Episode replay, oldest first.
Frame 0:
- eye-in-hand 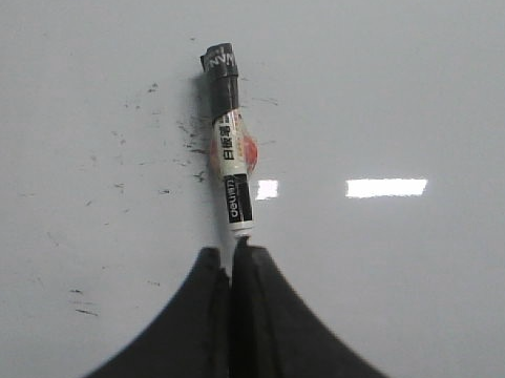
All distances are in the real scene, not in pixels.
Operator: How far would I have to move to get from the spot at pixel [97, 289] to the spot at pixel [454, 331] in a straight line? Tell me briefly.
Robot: Just about 221 millimetres.
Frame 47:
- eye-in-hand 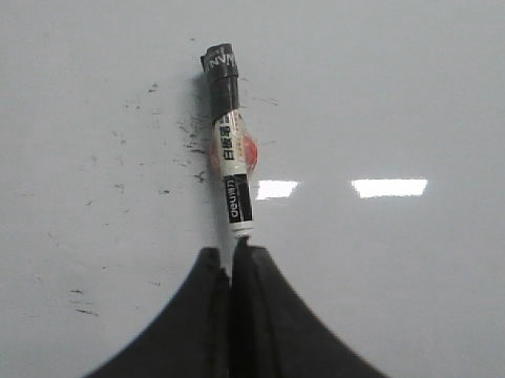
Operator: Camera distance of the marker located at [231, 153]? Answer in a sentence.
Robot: I'd say 300 millimetres.
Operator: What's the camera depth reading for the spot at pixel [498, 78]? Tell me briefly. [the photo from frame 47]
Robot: 340 millimetres or so.
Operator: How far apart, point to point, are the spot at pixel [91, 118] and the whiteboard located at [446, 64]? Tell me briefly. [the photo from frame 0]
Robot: ~232 millimetres
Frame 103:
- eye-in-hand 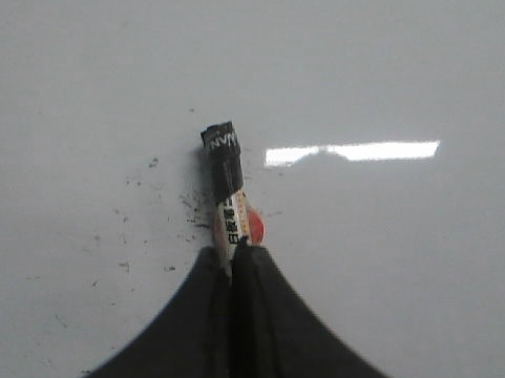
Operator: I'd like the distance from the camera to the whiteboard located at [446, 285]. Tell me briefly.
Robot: Maybe 328 millimetres.
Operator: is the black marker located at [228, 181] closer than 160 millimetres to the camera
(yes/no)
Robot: No
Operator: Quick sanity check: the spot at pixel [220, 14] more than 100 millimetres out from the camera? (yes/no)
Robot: Yes
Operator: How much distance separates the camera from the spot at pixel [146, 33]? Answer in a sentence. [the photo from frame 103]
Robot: The spot at pixel [146, 33] sits about 322 millimetres away.
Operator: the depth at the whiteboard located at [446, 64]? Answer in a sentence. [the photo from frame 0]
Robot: It's 339 millimetres away.
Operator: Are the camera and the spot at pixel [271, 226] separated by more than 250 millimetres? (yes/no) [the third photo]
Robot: Yes
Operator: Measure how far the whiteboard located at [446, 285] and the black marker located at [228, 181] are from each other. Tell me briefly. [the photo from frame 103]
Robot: Approximately 156 millimetres.
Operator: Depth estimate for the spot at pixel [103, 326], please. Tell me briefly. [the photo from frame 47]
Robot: 318 millimetres, roughly.
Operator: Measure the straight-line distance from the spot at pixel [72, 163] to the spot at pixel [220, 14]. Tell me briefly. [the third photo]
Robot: Around 133 millimetres, point to point.
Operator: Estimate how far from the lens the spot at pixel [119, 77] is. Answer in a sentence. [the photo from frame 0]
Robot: The camera is 327 millimetres from the spot at pixel [119, 77].
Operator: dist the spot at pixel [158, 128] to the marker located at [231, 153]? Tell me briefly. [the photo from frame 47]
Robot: Roughly 58 millimetres.
